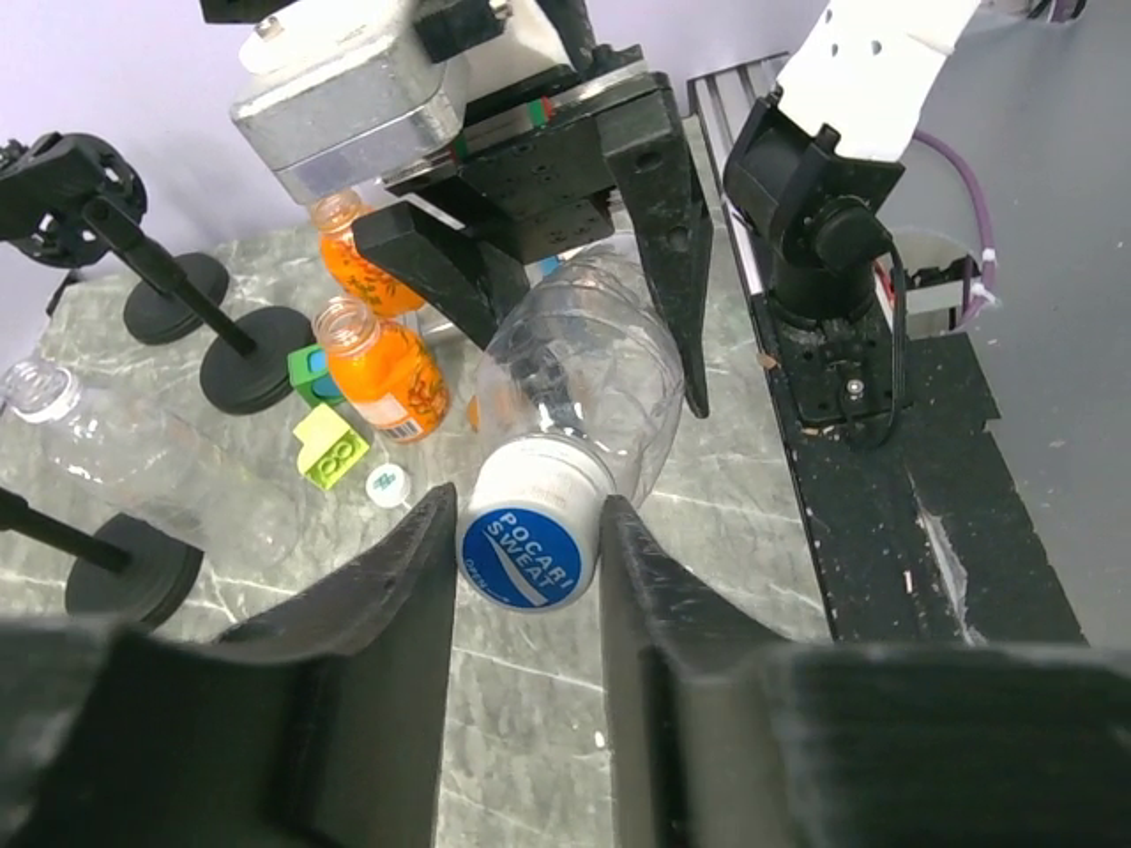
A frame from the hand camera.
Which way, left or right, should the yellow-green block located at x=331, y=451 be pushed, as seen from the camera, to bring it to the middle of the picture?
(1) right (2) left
(1)

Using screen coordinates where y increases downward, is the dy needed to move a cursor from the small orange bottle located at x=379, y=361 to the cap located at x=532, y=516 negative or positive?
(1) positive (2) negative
(1)

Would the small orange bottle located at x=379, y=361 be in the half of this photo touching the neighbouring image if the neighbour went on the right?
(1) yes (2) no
(2)

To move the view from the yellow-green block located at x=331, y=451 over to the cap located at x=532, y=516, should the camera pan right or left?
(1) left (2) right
(2)

